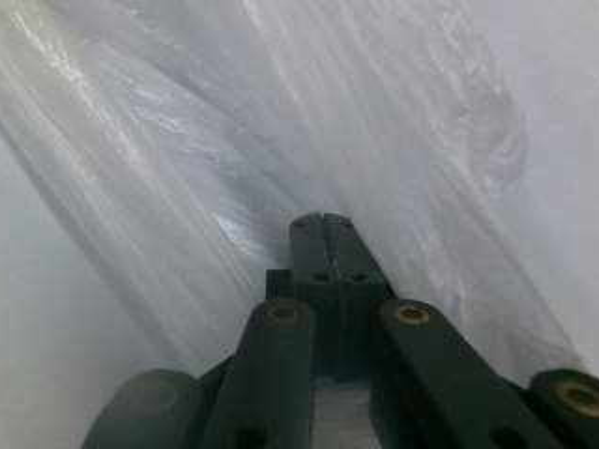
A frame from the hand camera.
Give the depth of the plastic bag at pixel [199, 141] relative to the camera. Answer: around 5.2 inches
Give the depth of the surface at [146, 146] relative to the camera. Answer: around 5.0 inches
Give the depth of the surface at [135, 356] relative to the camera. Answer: around 4.3 inches
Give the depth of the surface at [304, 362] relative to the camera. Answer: around 2.4 inches
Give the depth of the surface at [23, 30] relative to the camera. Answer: around 4.8 inches
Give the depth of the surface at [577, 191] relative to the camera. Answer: around 5.9 inches
